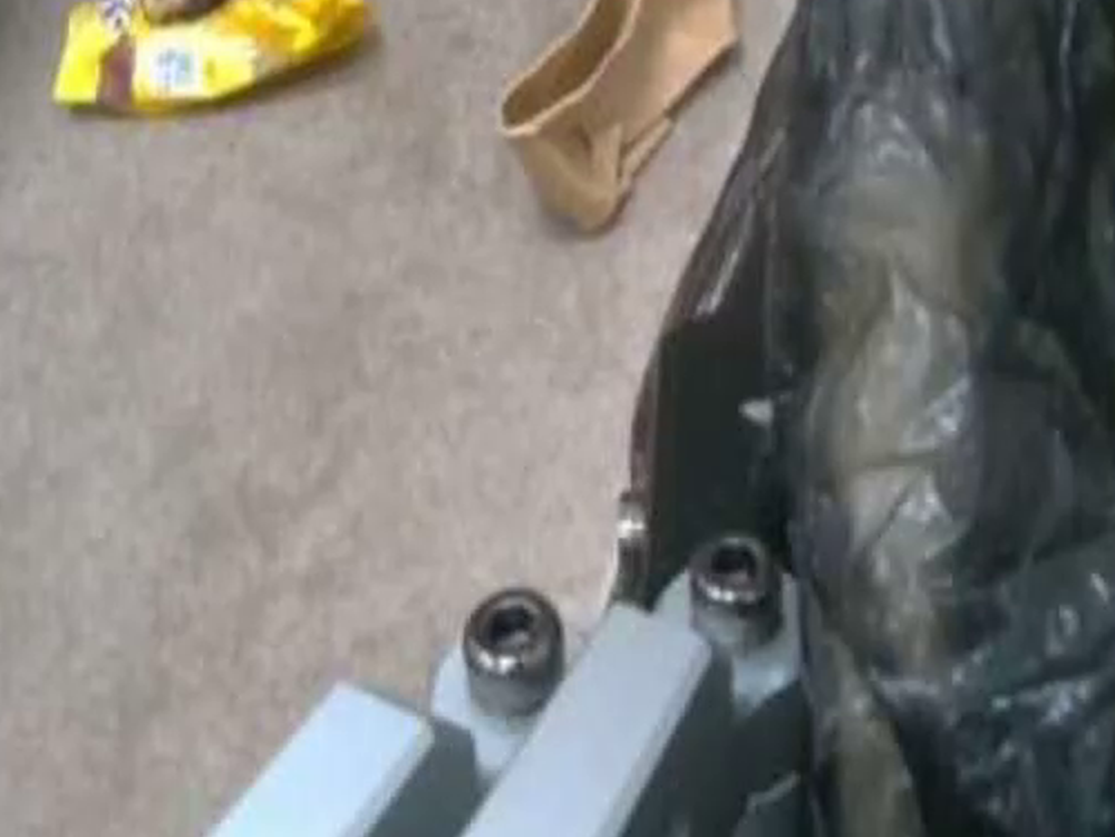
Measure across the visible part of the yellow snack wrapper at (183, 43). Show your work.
True size ≈ 18.3 cm
Endpoints: (63, 50), (366, 34)
Size in the image = √((366 - 63)² + (50 - 34)²) = 303 px
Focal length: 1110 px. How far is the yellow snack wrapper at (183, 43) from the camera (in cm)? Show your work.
Distance from the camera = focal length × true size / size in the image = 1110 × 18.3 / 303 = 67.0 cm
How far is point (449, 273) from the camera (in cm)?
59.3
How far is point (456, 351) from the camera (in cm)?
56.2
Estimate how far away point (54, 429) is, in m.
0.541
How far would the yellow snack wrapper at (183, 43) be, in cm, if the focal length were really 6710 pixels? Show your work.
Distance from the camera = focal length × true size / size in the image = 6710 × 18.3 / 303 = 405.3 cm
